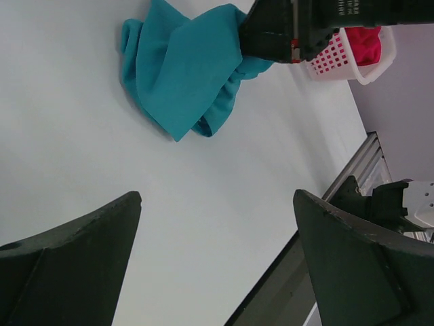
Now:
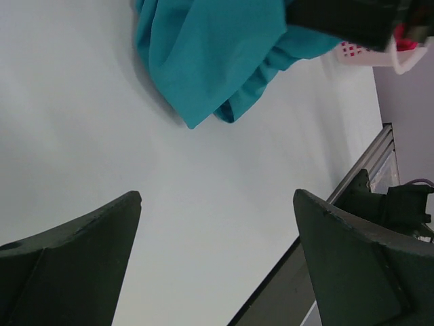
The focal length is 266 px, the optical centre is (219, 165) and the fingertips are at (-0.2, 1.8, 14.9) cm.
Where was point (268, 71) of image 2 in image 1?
[233, 88]
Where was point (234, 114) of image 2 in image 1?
[211, 128]
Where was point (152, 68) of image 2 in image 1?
[141, 95]
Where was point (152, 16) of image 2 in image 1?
[135, 55]
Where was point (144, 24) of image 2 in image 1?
[129, 61]
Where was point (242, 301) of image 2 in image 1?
[237, 304]
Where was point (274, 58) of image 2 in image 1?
[235, 76]
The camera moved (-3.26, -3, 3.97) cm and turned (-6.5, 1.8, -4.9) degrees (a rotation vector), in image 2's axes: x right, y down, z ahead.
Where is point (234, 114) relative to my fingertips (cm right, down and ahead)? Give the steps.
Match in image 1: (211, 128)
Lens distortion: small
Without the rotation = (211, 128) rotated by (6.5, -1.8, 4.9) degrees = (207, 96)
Shift in x = 207 - 234 = -27 px
Pixels from centre = 207 - 219 = -12 px
Depth = (focal length * move right - pixels from centre * move ahead) / shift = (266 * (-3.26) - (-12) * 3.97) / (-27) = (-867.16 - (-47.64)) / (-27) = -819.52 / (-27) = 30.4 cm
Right of the camera = (x - centre x) * depth / focal length = (234 - 219) * 30.4 / 266 = 1.7 cm
Down from the camera = (y - centre y) * depth / focal length = (114 - 165) * 30.4 / 266 = -5.8 cm
Offset = (right, down, depth) - fingertips = (1.7, -5.8, 30.4) - (-0.2, 1.8, 14.9) = (1.9, -7.6, 15.5) cm
Would the fingertips close on that exact spot? no
